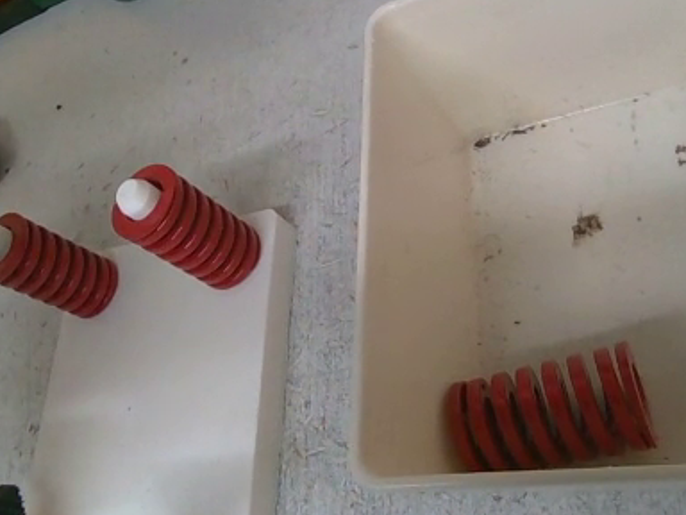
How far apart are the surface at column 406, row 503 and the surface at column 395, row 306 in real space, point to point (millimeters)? 72 mm
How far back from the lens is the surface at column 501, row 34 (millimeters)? 219 mm
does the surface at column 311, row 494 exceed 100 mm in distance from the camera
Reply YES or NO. YES
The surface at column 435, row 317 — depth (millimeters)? 208 mm
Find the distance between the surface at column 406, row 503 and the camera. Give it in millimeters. 221 mm
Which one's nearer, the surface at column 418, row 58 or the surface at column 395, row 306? the surface at column 395, row 306
